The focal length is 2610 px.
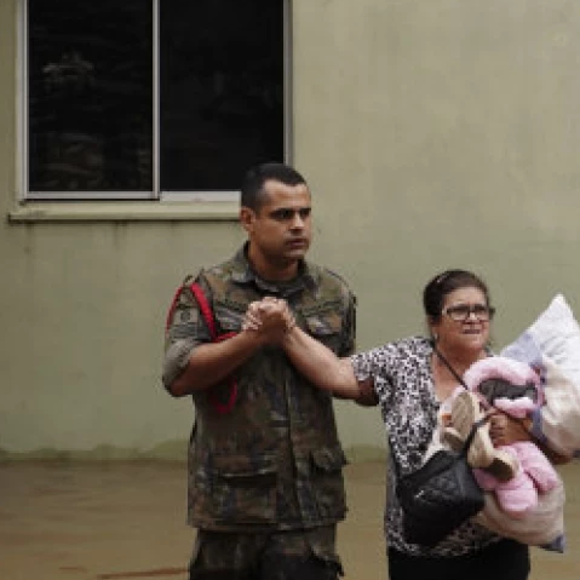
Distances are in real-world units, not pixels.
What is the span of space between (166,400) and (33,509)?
10.0 feet

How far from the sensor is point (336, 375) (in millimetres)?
9494

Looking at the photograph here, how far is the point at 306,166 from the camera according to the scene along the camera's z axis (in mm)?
17926

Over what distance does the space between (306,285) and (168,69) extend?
8.44 m

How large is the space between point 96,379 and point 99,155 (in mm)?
1563

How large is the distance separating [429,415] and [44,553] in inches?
148

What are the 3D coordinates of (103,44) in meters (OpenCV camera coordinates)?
(-1.29, -1.70, 18.11)

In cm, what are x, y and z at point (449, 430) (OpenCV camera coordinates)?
(56, 50, 922)

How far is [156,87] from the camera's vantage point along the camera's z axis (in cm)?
1805

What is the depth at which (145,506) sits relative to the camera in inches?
592

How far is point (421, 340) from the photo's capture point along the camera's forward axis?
9721 millimetres

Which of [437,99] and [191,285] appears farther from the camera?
[437,99]

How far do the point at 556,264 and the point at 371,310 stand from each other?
4.27ft

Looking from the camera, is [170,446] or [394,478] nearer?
[394,478]

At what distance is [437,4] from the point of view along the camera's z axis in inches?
705

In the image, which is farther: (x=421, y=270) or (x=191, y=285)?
(x=421, y=270)

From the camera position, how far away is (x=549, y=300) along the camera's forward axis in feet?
58.7

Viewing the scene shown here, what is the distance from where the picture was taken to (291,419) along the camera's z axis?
966 centimetres

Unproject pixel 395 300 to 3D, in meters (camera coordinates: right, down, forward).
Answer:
(0.72, 0.07, 17.89)

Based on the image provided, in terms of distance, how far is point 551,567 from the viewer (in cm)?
1240

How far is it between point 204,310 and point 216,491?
67 cm
